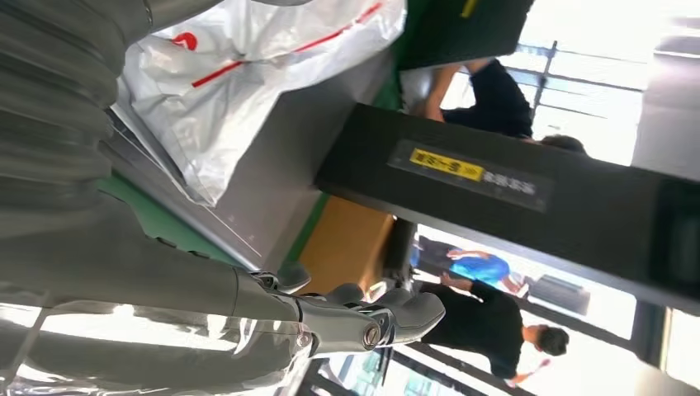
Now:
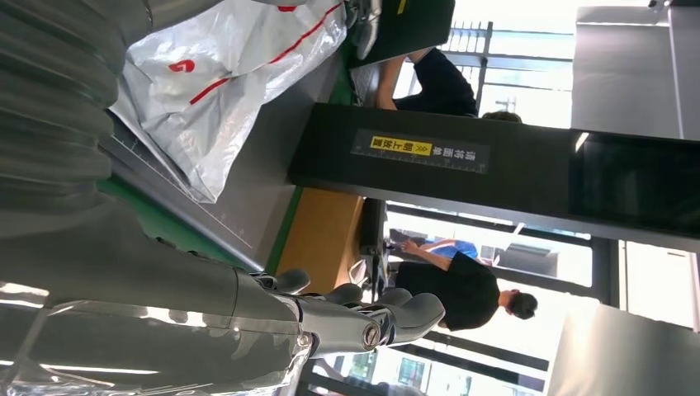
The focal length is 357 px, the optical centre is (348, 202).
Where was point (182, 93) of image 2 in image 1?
[182, 72]
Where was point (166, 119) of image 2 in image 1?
[161, 102]
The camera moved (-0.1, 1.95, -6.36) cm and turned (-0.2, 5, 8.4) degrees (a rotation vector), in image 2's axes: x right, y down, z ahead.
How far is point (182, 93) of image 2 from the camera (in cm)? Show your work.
Same point in image 1: (182, 72)
Lens distortion: small
Without the rotation = (182, 72) rotated by (0.2, -5, -8.4) degrees = (124, 94)
Disparity in x = 124 − 182 = -58 px
Pixels from centre = 124 − 348 = -224 px
Depth = (focal length × move right − pixels from centre × move ahead) / disparity = (357 × (-0.1) − (-224) × (-6.36)) / (-58) = (-35.7 − 1424.64) / (-58) = -1460.34 / (-58) = 25.2 cm
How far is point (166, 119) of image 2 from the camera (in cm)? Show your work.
Same point in image 1: (161, 102)
Lens distortion: small
Without the rotation = (161, 102) rotated by (0.2, -5, -8.4) degrees = (105, 128)
Disparity in x = 105 − 166 = -61 px
Pixels from centre = 105 − 348 = -243 px
Depth = (focal length × move right − pixels from centre × move ahead) / disparity = (357 × (-0.1) − (-243) × (-6.36)) / (-61) = (-35.7 − 1545.48) / (-61) = -1581.18 / (-61) = 25.9 cm
